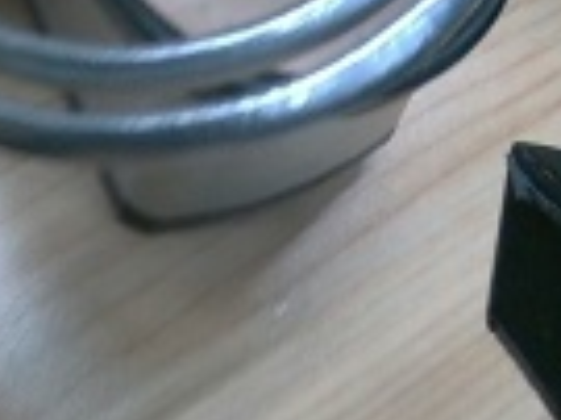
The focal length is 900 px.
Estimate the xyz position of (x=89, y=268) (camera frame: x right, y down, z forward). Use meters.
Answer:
(-0.029, 0.009, 0.133)

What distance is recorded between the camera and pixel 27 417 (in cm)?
12.2

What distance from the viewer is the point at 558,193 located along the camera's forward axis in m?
0.09

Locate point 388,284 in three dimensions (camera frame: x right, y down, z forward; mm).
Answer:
(17, 12, 152)

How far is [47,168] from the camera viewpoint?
0.14 m

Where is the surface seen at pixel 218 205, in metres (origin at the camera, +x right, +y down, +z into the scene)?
(-0.010, -0.001, 0.142)

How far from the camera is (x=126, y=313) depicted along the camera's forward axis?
0.435 feet

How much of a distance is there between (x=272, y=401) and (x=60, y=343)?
33 mm

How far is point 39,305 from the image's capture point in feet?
0.42

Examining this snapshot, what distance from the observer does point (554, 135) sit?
0.18m

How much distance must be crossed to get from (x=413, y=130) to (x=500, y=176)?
0.060 feet

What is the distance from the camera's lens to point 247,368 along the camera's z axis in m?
0.14

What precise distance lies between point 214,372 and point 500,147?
0.07 m

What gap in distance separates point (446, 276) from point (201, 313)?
4.4 centimetres

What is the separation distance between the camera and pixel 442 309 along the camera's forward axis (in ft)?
0.50

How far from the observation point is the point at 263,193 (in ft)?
0.48

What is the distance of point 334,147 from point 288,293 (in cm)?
2.4
